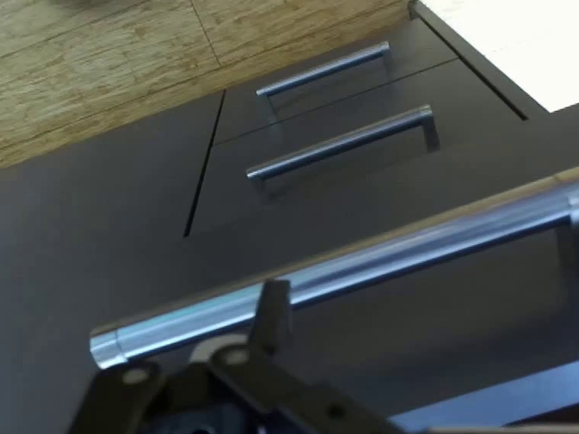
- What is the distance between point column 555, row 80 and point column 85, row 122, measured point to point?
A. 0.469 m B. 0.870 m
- B.
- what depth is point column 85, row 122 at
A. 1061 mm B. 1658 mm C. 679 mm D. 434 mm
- A.
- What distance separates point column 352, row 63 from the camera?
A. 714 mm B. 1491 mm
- A.
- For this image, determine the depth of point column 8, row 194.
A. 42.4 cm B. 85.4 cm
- B.
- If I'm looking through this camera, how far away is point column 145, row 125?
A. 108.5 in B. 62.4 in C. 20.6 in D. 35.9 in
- D.
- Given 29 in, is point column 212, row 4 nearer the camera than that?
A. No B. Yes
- A.
